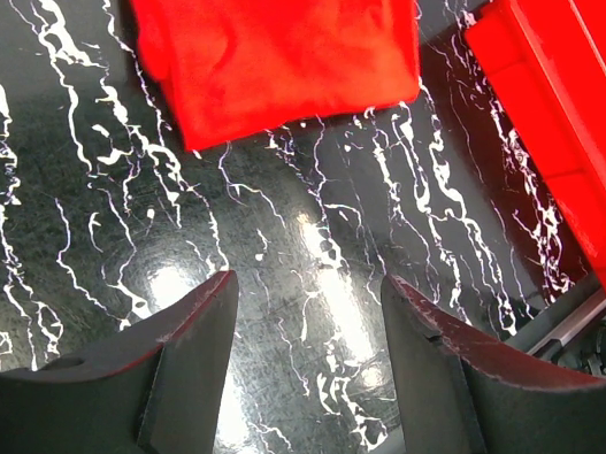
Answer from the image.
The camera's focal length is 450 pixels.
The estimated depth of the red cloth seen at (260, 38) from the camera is 35.3 cm.
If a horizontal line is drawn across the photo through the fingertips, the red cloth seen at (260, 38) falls above it.
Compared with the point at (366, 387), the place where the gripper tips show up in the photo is higher.
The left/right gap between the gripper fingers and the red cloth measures 4.3 cm to the left.
